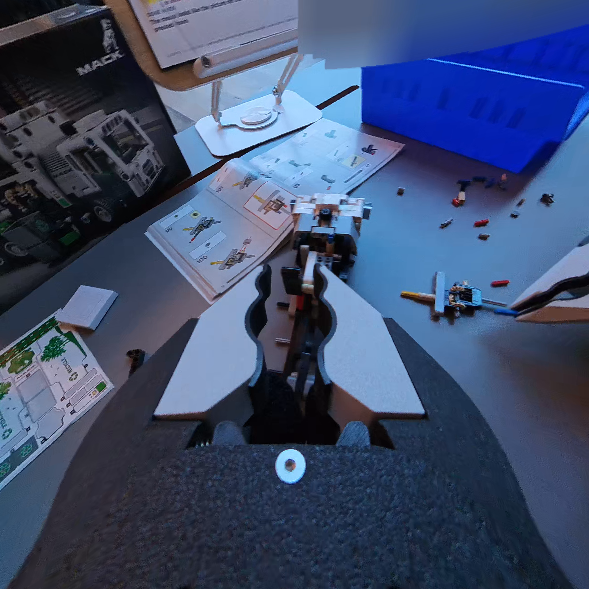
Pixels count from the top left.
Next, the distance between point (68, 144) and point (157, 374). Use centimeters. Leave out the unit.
36.4
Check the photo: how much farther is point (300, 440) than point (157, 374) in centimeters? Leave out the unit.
13.3
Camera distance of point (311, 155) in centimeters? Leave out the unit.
40.7
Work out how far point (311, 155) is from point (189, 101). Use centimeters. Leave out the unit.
269.0
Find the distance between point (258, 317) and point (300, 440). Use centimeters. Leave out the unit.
15.6
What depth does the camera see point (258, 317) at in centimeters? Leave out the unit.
9.9
